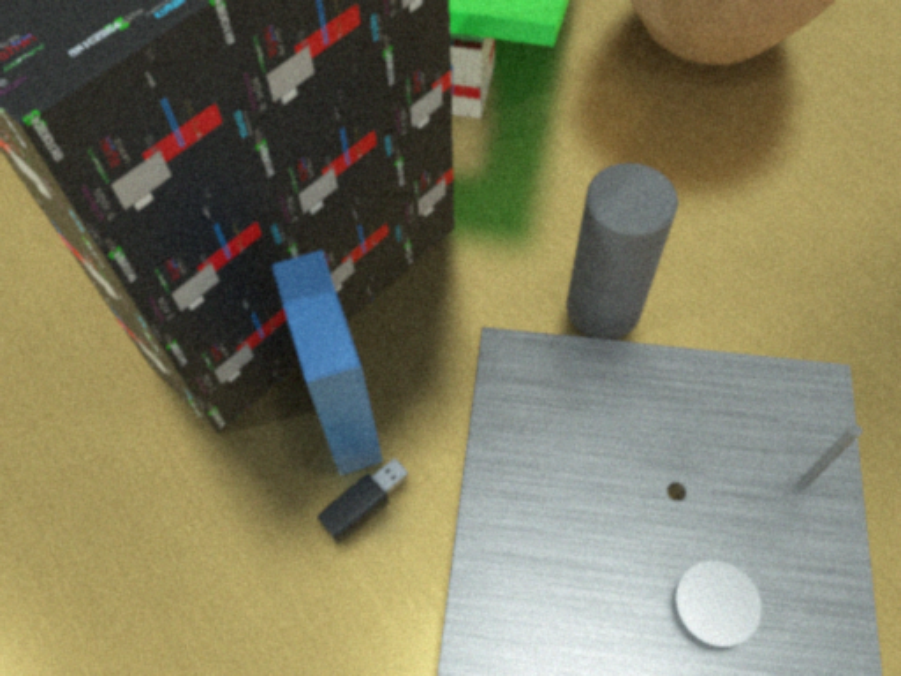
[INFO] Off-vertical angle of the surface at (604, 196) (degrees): 90
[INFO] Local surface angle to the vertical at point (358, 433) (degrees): 0
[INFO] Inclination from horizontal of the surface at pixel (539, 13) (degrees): 25
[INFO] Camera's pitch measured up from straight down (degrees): 29
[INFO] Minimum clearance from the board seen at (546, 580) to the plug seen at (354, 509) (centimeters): 2.1
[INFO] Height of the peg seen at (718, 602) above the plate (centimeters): 0.9
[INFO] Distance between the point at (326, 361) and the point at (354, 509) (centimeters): 7.7
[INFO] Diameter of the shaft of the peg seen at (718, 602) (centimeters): 2.9
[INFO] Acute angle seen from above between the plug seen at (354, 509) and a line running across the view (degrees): 42
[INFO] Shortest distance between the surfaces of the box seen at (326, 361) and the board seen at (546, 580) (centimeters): 3.3
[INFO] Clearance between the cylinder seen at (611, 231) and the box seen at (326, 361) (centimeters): 9.6
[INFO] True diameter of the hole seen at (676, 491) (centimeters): 0.7
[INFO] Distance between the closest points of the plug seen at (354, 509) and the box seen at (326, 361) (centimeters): 0.4
